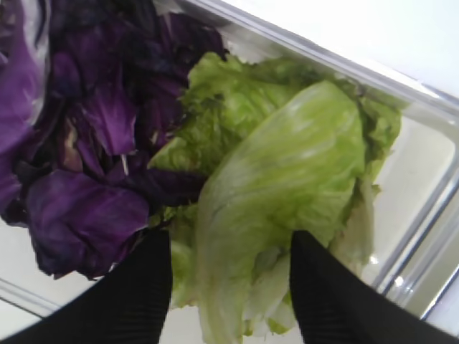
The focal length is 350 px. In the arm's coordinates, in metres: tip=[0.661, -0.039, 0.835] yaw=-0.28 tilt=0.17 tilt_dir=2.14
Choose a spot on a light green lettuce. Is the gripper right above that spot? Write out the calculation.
Light green lettuce: pixel (287, 186)
Going straight down, the gripper lands at: (234, 241)
Error right in the picture ≈ 0.017 m
Error up in the picture ≈ 0.023 m
Picture right, in the arm's axes = (cos(yaw), sin(yaw)) = (cos(-0.28), sin(-0.28)) = (0.961, -0.276)
Picture up, in the arm's axes = (-sin(yaw), cos(yaw)) = (0.276, 0.961)
Move = error right · picture right + error up · picture up = 0.017 · (0.961, -0.276) + 0.023 · (0.276, 0.961) = (0.023, 0.017) m
Goal = tip + move = (0.661, -0.039) + (0.023, 0.017) = (0.684, -0.022) m
Length of the move = √(0.023² + 0.017²) = 0.029 m
Lined up (within 0.02 m)? 0.029 ≥ 0.02, so no
